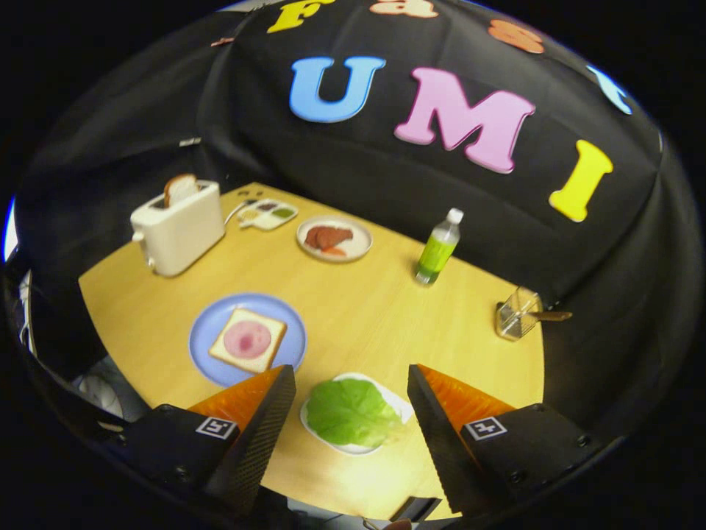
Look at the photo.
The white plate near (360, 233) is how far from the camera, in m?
Measured from the camera, the white plate near (360, 233) is 0.676 m away.

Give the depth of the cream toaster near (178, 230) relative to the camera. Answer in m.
The depth of the cream toaster near (178, 230) is 0.402 m.

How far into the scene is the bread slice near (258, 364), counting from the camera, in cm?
In camera coordinates, the bread slice near (258, 364) has a depth of 30.7 cm.

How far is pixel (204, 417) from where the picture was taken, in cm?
From the lens, pixel (204, 417) is about 6.3 cm away.

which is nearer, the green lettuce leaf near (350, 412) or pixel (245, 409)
In the depth comparison of the green lettuce leaf near (350, 412) and pixel (245, 409), the closer one is pixel (245, 409).

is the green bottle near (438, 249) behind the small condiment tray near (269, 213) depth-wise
nope

